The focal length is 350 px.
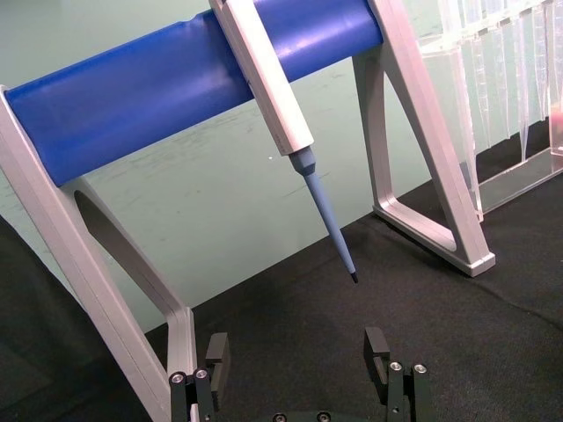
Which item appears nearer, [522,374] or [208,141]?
[522,374]

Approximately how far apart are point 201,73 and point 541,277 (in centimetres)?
30.1

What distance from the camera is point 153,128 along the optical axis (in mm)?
245

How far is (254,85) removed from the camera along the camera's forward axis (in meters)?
0.225

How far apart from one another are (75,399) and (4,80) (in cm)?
48.7

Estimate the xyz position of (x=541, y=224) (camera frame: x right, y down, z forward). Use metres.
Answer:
(0.238, 0.017, 0.316)

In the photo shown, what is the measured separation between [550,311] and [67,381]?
457 millimetres

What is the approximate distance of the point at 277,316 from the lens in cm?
34.3

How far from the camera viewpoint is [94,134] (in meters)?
0.237

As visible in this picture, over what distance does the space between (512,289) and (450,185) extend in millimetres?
93

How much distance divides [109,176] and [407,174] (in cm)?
62.4

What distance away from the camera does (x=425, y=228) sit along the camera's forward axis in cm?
35.5

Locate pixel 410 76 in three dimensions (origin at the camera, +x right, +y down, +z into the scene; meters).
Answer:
(0.097, -0.098, 0.262)

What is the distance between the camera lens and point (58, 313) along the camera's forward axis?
1.880 feet

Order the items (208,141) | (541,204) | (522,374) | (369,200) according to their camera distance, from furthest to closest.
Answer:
(369,200) > (208,141) > (541,204) > (522,374)

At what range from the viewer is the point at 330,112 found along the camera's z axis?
27.54 inches

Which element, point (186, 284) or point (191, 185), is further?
point (186, 284)

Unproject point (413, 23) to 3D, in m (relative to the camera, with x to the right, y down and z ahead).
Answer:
(0.271, -0.378, 0.710)

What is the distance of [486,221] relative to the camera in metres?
0.347

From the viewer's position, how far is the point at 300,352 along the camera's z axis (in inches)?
11.52

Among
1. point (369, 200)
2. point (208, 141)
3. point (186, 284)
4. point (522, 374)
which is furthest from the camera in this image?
point (369, 200)

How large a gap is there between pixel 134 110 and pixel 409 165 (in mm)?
682

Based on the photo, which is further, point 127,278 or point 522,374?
point 127,278
